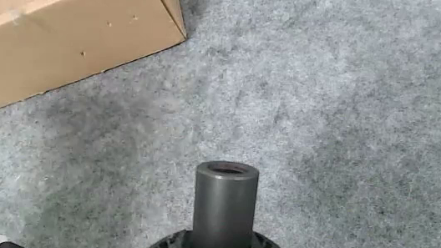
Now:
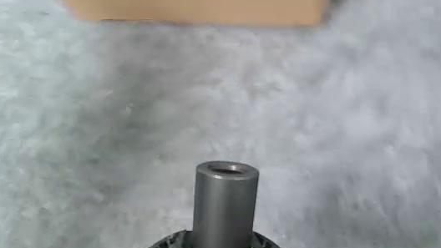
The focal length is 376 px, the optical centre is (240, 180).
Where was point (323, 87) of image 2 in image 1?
[208, 93]
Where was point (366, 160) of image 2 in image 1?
[267, 144]
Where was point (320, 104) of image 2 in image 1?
[211, 109]
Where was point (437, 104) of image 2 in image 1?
[311, 70]
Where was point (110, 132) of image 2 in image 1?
[32, 209]
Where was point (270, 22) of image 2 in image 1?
[141, 54]
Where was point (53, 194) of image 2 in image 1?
out of view
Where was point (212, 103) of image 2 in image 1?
[115, 145]
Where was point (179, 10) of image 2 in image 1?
[55, 74]
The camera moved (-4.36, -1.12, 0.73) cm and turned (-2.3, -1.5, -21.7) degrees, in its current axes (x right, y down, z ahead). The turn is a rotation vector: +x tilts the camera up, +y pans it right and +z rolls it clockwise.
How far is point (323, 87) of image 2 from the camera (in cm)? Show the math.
Same point in image 1: (208, 93)
Lens distortion: small
Corrected for the turn = (208, 93) rotated by (2.3, 1.5, 21.7) degrees = (255, 73)
Shift in x = 255 - 323 = -68 px
Pixels from centre = 255 - 240 = 15 px
Depth = (focal length * move right - pixels from centre * move ahead) / shift = (376 * (-4.36) - 15 * 0.73) / (-68) = (-1639.36 - 10.95) / (-68) = -1650.31 / (-68) = 24.3 cm
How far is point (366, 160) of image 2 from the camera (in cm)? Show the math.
Same point in image 1: (267, 144)
Lens distortion: small
Corrected for the turn = (267, 144) rotated by (2.3, 1.5, 21.7) degrees = (291, 143)
Shift in x = 291 - 366 = -75 px
Pixels from centre = 291 - 240 = 51 px
Depth = (focal length * move right - pixels from centre * move ahead) / shift = (376 * (-4.36) - 51 * 0.73) / (-75) = (-1639.36 - 37.23) / (-75) = -1676.59 / (-75) = 22.4 cm
